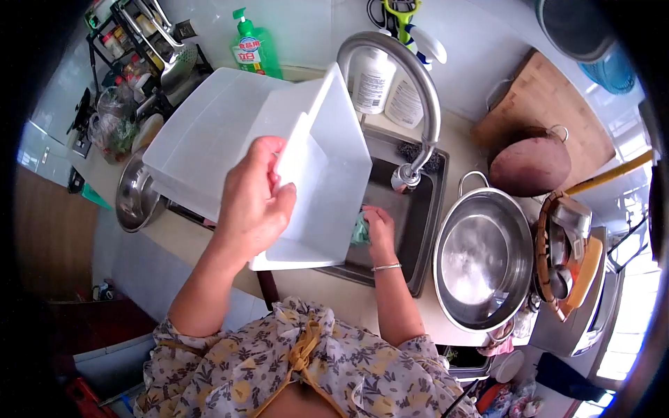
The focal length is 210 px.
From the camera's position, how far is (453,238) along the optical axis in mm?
447

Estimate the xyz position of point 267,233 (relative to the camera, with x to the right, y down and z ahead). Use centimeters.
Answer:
(-6.4, 1.6, 18.0)

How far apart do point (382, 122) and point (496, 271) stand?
1.600 feet

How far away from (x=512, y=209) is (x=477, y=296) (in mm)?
229

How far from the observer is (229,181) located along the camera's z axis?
17.5 cm

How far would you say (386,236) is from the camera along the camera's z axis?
0.41 m

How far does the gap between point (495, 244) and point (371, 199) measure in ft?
1.33

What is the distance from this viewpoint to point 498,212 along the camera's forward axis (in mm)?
412

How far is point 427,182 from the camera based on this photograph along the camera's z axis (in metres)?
0.70

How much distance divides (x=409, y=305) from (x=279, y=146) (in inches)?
13.27

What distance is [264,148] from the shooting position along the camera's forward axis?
0.609ft

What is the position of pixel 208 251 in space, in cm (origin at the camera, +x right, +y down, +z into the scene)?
(-12.8, 3.6, 17.8)

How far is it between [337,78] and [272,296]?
0.40 meters

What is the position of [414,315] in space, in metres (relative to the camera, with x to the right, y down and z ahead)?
(0.134, 0.182, 0.341)

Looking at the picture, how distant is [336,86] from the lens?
25.9 cm

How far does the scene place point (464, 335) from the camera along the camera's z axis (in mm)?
431

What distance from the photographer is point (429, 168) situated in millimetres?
529
